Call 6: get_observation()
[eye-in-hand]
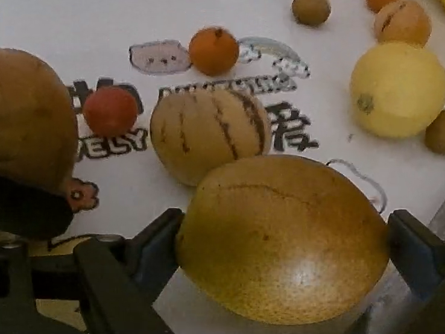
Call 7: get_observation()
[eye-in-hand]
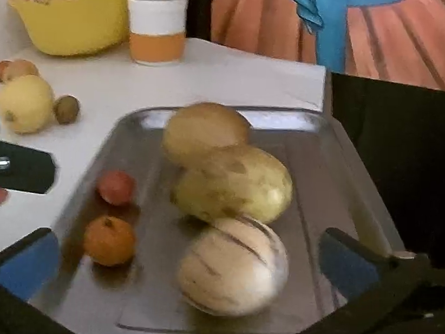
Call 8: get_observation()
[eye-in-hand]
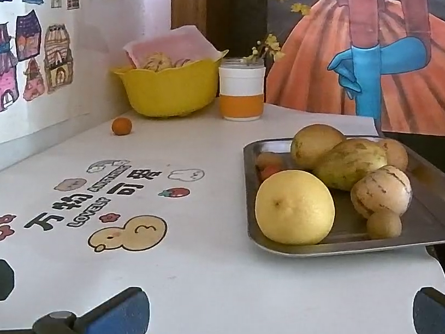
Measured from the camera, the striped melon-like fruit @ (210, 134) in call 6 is 169 millimetres away.
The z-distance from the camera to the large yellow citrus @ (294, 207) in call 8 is 264 millimetres.
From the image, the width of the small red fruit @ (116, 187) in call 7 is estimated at 26 millimetres.
